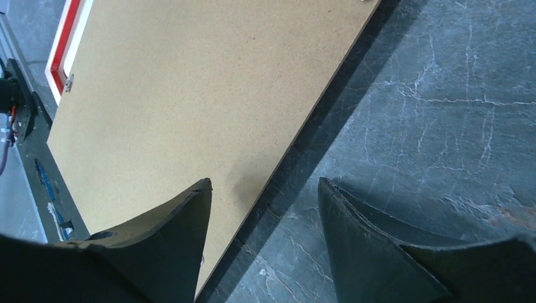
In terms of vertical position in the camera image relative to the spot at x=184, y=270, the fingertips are further up.
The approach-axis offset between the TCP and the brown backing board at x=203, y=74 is 9 cm.
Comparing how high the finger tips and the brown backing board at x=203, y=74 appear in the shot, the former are lower.
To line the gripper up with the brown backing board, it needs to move 4 cm to the left.
